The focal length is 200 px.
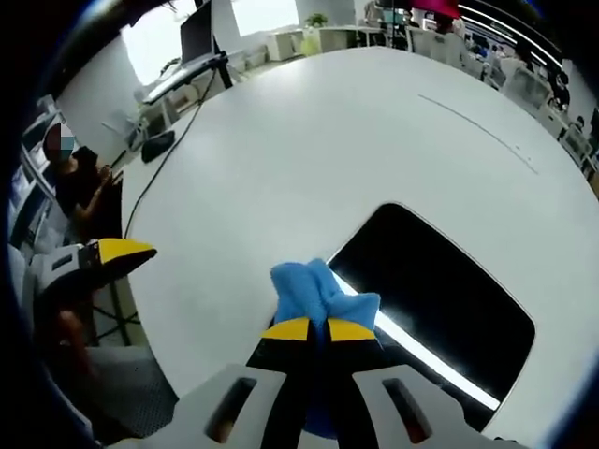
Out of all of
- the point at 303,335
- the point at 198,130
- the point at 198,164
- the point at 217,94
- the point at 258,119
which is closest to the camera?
the point at 303,335

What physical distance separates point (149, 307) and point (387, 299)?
0.795ft

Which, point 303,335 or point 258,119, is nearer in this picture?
point 303,335

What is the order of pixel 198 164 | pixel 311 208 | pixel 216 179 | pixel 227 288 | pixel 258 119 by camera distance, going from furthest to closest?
pixel 258 119 → pixel 198 164 → pixel 216 179 → pixel 311 208 → pixel 227 288

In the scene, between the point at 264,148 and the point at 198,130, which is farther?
the point at 198,130

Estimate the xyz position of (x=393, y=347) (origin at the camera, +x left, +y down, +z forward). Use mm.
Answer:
(-59, 85, 113)

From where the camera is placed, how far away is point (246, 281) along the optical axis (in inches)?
6.21

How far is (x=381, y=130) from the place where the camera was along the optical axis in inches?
9.16

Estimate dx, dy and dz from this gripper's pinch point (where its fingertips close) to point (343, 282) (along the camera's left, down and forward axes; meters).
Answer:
(-0.013, -0.014, 0.015)

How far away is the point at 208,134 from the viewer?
0.982 ft

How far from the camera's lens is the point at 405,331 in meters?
0.12

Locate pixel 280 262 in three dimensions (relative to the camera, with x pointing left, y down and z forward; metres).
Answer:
(0.025, 0.029, 0.162)

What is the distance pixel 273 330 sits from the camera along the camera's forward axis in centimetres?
8.6

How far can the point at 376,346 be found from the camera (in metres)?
0.07

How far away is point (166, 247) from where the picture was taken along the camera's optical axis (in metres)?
0.19

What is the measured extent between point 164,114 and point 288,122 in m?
1.89

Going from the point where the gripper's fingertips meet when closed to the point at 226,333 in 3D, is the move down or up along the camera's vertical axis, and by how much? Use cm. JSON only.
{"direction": "down", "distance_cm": 3.2}

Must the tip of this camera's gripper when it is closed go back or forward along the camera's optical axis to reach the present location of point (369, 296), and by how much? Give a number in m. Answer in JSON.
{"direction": "back", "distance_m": 0.020}

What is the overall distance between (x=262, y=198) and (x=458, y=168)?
237 millimetres

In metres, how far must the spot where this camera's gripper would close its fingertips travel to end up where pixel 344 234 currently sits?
0.07

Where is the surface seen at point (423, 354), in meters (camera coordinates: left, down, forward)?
(-0.082, 0.093, 0.105)

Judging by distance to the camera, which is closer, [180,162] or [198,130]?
[180,162]

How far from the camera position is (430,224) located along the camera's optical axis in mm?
153

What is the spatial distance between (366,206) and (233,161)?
18.1 centimetres

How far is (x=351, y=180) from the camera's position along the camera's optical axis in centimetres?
19.5

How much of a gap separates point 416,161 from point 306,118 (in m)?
0.17

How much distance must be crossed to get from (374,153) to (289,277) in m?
0.17
